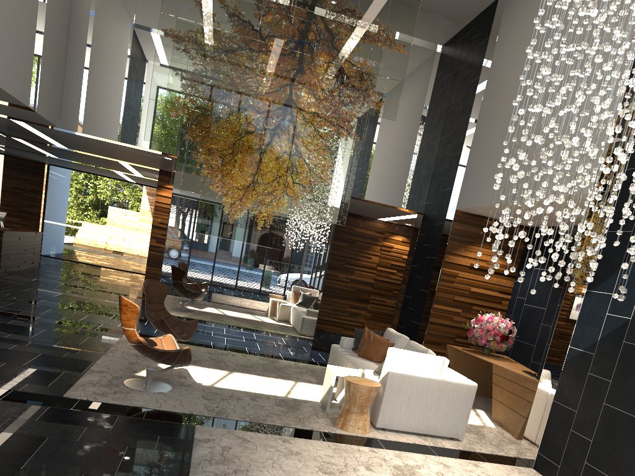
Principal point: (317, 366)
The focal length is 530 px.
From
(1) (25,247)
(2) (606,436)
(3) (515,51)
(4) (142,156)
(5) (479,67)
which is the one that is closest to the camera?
(2) (606,436)

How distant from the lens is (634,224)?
467 cm

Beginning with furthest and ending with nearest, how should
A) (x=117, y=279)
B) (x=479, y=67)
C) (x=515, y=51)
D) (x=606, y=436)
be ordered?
(x=117, y=279) > (x=479, y=67) > (x=515, y=51) > (x=606, y=436)

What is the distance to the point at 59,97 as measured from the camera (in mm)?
8081

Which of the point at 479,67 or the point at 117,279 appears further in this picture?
the point at 117,279

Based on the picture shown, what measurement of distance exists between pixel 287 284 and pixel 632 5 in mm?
6642

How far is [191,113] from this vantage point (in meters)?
7.74

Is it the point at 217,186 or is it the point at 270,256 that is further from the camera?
the point at 270,256

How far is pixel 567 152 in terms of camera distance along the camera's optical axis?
3.38m

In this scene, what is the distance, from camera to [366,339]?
7.67 m

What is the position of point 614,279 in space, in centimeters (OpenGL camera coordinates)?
(266, 78, -479)

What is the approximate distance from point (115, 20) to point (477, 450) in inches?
320

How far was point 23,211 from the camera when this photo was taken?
642 inches

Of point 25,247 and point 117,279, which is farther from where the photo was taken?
point 117,279

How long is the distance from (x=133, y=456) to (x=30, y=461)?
26.0 inches

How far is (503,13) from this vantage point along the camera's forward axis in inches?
305

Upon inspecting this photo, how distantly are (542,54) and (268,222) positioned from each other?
516 centimetres

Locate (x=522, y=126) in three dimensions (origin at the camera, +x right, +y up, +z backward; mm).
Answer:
(2588, 3028, -6753)

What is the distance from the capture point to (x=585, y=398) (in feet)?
16.1

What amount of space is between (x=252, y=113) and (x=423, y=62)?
10.7 feet

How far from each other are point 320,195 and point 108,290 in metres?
6.26

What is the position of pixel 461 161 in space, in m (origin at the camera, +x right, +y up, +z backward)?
(2.25, 3.22, -8.40)

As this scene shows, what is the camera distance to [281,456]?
14.5ft
